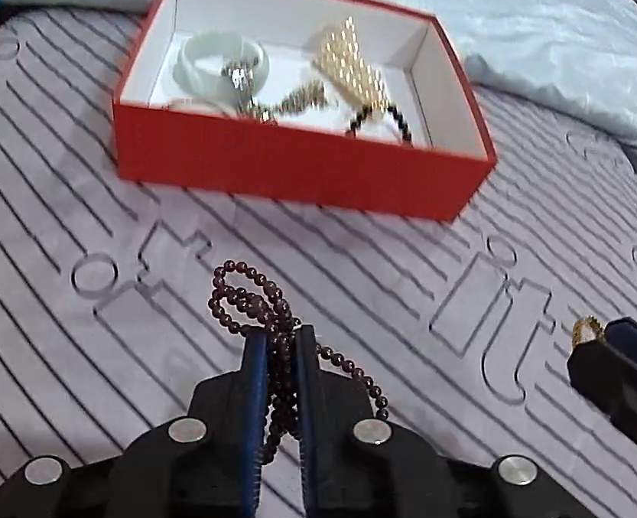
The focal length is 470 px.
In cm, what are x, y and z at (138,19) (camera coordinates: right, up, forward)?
(-15.9, 21.2, 35.8)

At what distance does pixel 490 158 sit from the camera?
275 millimetres

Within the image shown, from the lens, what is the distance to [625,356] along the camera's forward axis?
118mm

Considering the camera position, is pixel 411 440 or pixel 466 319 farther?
pixel 466 319

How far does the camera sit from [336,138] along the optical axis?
247 millimetres

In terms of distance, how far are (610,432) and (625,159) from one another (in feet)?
1.15

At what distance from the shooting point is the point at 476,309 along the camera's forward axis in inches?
11.46

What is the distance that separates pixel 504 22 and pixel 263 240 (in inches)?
16.21

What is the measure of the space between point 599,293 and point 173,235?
1.052 ft

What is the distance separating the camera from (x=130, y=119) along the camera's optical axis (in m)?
0.23

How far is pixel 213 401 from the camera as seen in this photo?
91mm

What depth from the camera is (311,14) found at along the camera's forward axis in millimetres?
361

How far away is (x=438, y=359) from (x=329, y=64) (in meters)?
0.25

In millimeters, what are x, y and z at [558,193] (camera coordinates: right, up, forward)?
(214, 54, 377)

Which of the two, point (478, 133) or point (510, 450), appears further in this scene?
point (478, 133)

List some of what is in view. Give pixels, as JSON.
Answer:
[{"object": "dark purple bead strand", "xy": [255, 310]}]

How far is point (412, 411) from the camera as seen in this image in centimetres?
24.7
